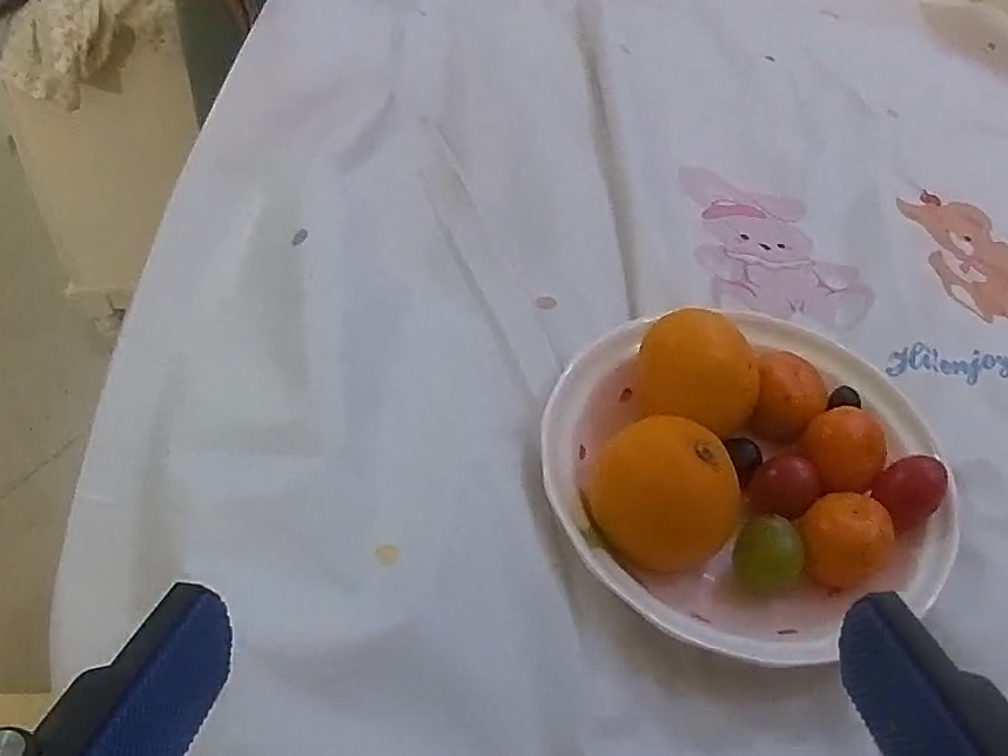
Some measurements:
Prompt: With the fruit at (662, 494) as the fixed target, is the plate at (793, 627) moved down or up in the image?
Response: up

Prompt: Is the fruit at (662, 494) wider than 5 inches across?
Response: no

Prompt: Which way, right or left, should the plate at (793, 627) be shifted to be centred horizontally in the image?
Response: left

